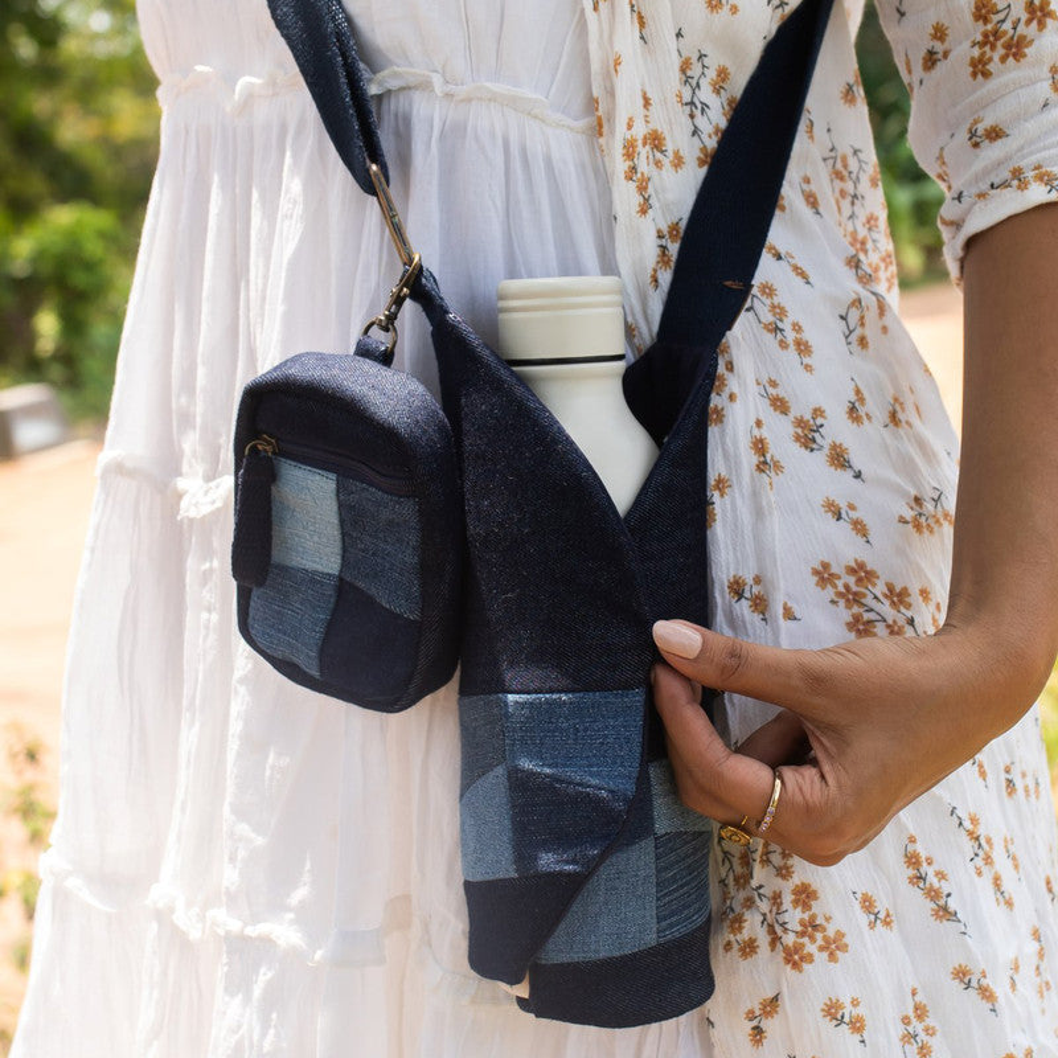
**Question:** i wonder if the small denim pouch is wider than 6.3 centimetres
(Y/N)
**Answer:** Y

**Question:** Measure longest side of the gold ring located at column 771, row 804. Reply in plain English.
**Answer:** The longest measurement of the gold ring located at column 771, row 804 is around 2.1 centimetres.

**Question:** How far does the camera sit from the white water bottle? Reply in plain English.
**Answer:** In this image, the depth of the white water bottle is roughly 64.6 centimetres.

